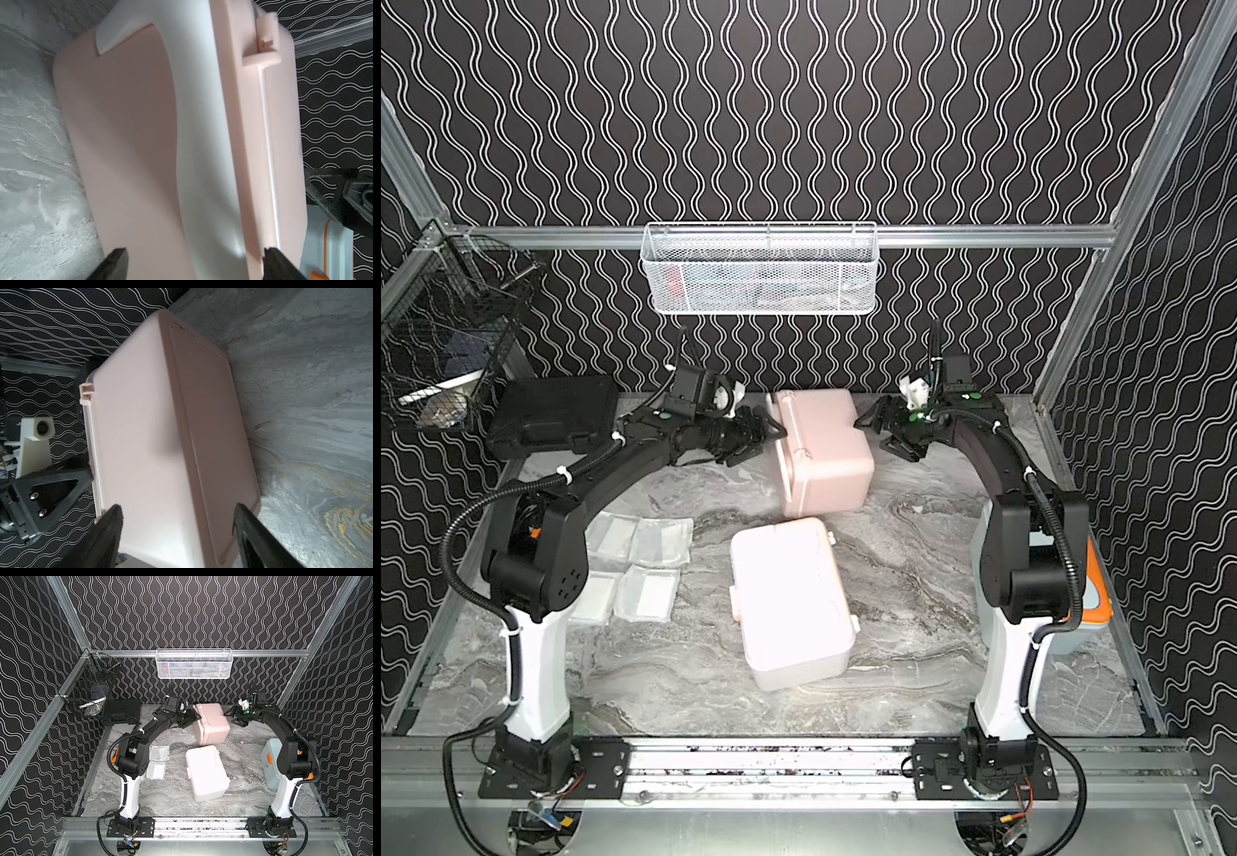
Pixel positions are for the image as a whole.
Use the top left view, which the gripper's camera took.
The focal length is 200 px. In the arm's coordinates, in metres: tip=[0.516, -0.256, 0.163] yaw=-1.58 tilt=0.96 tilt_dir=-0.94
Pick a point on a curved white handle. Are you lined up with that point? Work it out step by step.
Curved white handle: pixel (194, 130)
Going straight down, the gripper lands at: (198, 261)
Error right in the image ~ -0.010 m
Error up in the image ~ 0.057 m
Image right, in the arm's axes = (cos(yaw), sin(yaw)) = (cos(-1.58), sin(-1.58)) = (-0.009, -1.000)
Image up, in the arm's axes = (-sin(yaw), cos(yaw)) = (1.000, -0.009)
Move = error right * image right + error up * image up = -0.010 * (-0.009, -1.000) + 0.057 * (1.000, -0.009) = (0.057, 0.009) m
Goal = tip + move = (0.516, -0.256) + (0.057, 0.009) = (0.573, -0.247) m
Length of the move = sqrt(0.057**2 + 0.009**2) = 0.058 m
Lined up (within 0.02 m)? 0.058 >= 0.02, so no
